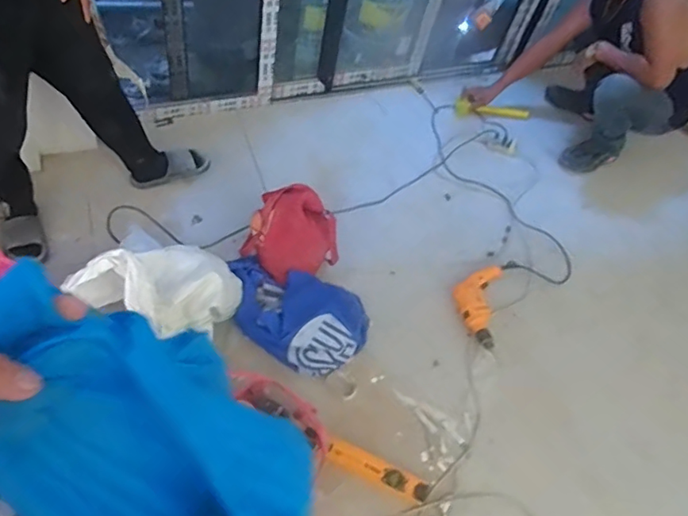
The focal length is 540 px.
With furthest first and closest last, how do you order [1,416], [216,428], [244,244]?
[244,244] → [216,428] → [1,416]

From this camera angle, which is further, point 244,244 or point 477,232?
point 477,232

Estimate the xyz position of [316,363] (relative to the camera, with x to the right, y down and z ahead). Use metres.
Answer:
(-0.079, 0.282, 1.454)

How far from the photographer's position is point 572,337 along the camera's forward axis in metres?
1.65

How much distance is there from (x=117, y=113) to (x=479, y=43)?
1.58 m

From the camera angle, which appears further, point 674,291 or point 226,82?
point 226,82

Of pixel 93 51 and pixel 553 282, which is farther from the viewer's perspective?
pixel 553 282

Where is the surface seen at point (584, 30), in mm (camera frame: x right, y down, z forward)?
(886, -850, 2070)

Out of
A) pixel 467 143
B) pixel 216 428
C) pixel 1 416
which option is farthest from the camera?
pixel 467 143

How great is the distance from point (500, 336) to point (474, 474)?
425mm

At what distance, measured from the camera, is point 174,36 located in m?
1.74

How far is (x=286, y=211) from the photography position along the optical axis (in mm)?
1540

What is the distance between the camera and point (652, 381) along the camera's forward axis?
5.205 ft

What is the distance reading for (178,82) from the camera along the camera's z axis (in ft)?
6.31

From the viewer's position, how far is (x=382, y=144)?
2.02m

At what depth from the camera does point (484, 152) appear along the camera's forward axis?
207.0 centimetres

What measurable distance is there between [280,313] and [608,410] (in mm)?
914

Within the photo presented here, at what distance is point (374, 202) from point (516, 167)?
0.58m

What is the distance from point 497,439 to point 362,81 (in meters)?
1.44

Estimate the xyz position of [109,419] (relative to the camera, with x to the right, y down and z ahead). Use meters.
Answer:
(-0.171, 0.117, 0.381)

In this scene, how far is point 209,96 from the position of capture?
2.00 m

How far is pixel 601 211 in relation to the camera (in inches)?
78.08

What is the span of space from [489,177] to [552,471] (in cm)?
101.5
